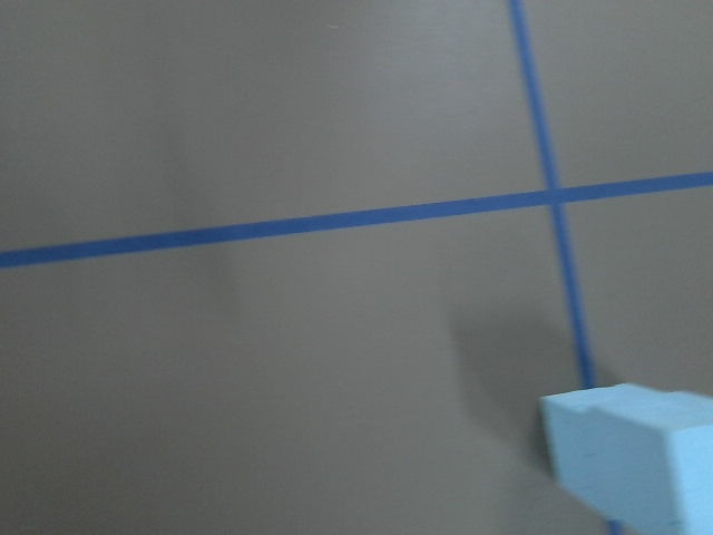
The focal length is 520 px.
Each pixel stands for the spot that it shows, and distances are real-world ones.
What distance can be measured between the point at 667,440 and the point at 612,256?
0.138 meters

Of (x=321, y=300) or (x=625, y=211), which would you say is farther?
(x=625, y=211)

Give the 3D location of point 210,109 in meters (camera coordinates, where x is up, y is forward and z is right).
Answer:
(0.101, 0.327, -0.093)

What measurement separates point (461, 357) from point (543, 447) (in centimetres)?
7.9

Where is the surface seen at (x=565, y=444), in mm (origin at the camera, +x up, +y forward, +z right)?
(-109, 324, 131)

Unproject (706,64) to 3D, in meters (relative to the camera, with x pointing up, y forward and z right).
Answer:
(0.143, 0.357, 0.244)

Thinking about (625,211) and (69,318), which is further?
(625,211)

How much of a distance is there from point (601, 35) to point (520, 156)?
10.3 centimetres

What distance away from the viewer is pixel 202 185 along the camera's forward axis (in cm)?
32.4

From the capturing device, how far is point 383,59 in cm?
33.8

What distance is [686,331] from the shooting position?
348mm

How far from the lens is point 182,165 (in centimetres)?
32.4

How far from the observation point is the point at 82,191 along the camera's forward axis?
1.044ft

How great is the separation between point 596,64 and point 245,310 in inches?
11.26

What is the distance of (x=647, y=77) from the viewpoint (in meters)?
0.353

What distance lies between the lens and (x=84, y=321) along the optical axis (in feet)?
1.031

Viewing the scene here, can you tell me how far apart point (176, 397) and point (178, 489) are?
2.19 inches

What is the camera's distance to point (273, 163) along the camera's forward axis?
12.93 inches

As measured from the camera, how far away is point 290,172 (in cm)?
32.9

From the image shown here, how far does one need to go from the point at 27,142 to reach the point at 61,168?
0.027 m

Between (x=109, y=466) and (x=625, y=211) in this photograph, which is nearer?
(x=109, y=466)
